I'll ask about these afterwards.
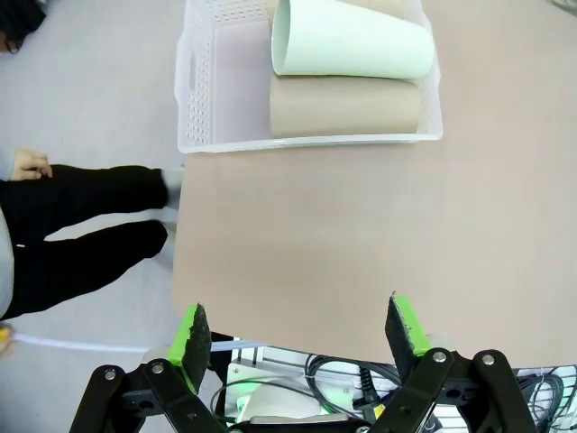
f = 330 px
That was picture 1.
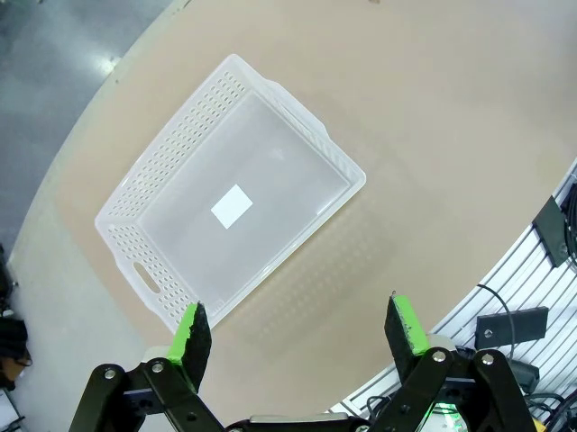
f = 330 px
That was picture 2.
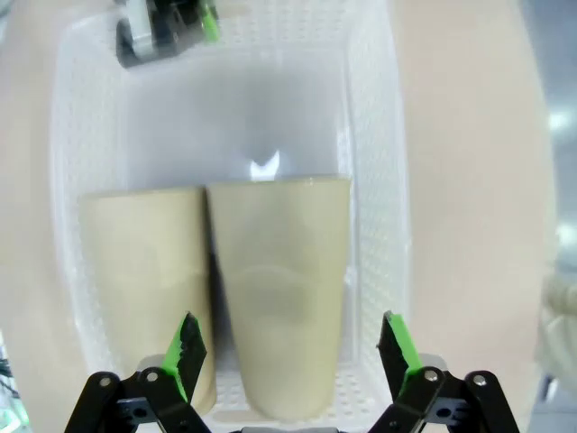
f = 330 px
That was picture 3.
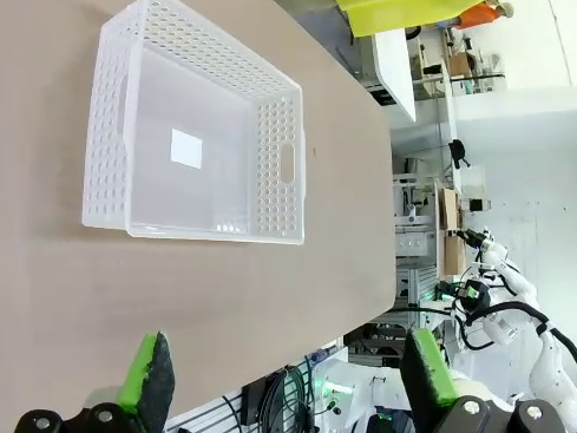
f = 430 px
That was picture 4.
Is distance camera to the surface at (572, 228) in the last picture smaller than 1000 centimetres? yes
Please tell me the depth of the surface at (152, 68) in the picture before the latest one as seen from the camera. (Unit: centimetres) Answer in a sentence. The camera is 24.8 centimetres from the surface at (152, 68) in the picture before the latest one.
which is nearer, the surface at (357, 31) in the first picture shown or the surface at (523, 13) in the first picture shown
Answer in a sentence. Pretty sure it's the surface at (357, 31) in the first picture shown.
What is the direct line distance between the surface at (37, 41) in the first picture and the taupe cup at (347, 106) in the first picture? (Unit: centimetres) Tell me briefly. Roughly 238.7 centimetres in a straight line.
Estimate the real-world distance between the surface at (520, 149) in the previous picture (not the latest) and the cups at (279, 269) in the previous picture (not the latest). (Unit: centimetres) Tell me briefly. Estimated: 28.3 centimetres.
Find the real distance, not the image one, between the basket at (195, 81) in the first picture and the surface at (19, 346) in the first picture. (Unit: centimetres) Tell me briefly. 235.2 centimetres or so.
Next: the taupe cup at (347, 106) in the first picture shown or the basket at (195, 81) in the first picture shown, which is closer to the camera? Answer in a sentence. The taupe cup is nearer the lens.
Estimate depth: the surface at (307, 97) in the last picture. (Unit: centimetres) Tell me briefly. Depth: 73.7 centimetres.
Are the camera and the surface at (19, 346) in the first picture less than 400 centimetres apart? yes
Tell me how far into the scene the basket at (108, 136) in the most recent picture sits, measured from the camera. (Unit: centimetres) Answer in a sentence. The depth is 31.9 centimetres.
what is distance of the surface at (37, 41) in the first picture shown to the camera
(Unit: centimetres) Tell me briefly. Roughly 149.3 centimetres.
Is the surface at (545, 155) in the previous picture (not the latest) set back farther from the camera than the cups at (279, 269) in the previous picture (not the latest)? yes
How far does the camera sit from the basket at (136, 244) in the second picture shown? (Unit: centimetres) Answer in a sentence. Its depth is about 42.7 centimetres.
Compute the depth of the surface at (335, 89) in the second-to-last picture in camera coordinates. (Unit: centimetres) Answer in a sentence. I'd say 25.8 centimetres.
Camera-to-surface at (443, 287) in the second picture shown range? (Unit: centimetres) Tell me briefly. 36.8 centimetres, roughly.
